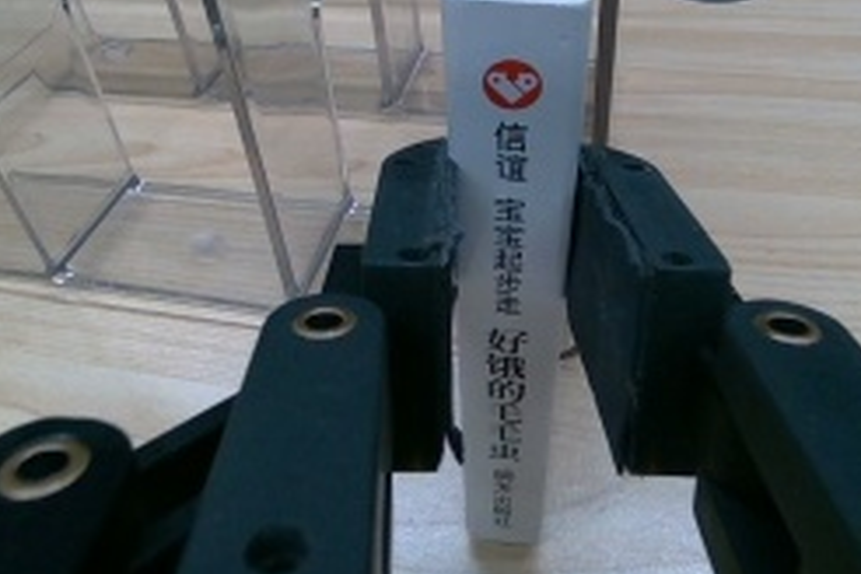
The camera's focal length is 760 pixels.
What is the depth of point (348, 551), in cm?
4.8
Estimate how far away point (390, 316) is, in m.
0.08
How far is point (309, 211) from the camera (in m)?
0.21
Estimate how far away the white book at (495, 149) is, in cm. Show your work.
True span ≈ 1.5 cm
Endpoints: (451, 147), (576, 153)
Apparent span = √((576 - 451)² + (153 - 147)²) = 125 px
Distance = focal length · true span / apparent span = 760 · 1.5 / 125 = 9.1 cm
